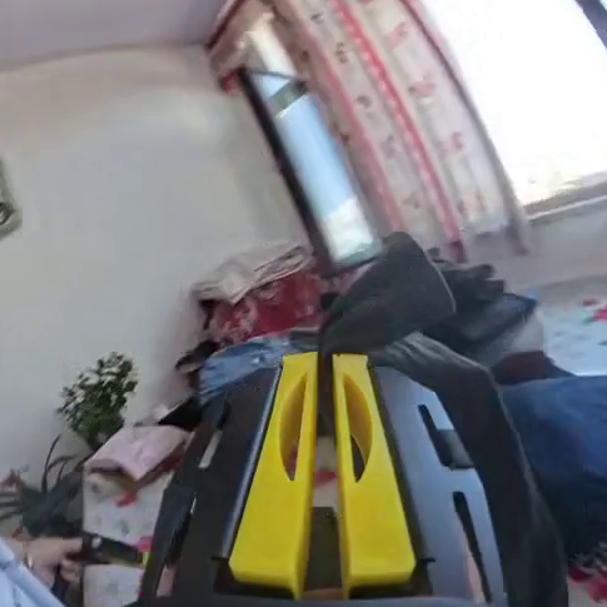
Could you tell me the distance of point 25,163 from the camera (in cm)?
180.2

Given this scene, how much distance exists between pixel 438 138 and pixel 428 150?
0.094 meters

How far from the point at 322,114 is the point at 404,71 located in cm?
64.7

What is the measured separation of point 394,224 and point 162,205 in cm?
153.8

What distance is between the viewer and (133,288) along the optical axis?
81.81 inches

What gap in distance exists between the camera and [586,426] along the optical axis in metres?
0.366

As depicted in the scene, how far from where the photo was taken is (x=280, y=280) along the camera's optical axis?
212.4 cm

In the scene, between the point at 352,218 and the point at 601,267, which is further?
the point at 352,218

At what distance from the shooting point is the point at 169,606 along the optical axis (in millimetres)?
40

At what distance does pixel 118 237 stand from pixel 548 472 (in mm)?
2381

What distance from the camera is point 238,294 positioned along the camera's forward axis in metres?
1.937

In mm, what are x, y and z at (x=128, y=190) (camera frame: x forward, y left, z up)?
(2163, 1160, 788)

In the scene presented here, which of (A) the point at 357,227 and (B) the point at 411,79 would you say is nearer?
(B) the point at 411,79

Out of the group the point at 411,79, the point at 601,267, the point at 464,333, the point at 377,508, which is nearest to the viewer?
the point at 377,508

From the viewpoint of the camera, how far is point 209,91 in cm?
263.1

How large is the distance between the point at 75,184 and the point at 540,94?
2.791 m

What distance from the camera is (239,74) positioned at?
84.66 inches

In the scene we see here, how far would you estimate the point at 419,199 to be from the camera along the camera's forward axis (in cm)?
200.2

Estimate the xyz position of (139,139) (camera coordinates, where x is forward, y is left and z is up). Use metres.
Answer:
(2.255, 1.150, 1.205)

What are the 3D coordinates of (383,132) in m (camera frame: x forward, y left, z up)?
(2.020, -0.479, 1.059)

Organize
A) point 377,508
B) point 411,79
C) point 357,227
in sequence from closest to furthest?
1. point 377,508
2. point 411,79
3. point 357,227

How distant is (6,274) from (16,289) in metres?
0.119

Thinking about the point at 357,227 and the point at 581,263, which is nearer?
the point at 581,263
